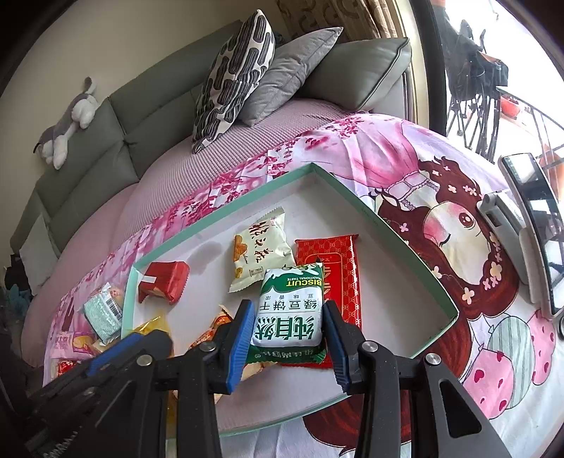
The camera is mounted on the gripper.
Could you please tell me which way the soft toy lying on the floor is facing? It's on the sofa's backrest, not the floor.
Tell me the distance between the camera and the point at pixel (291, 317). approximately 0.110 m
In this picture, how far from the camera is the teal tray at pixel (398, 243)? approximately 0.152 m
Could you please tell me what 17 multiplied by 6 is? 17 multiplied by 6 is 102.
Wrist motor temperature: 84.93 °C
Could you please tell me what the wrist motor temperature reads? The wrist motor temperature reads 84.93 °C.
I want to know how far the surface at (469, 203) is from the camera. approximately 0.173 m
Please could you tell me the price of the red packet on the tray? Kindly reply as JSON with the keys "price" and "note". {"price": null, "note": "The price can't be told from the photo."}
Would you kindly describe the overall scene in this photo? A black gripper is holding a green and white item above a pale tray with a greenish rim, where several colourful packets lie. The tray rests on a cloth with pink and brown cartoon-like patterns. Behind it is a grey and pinkish sofa with cushions on it.
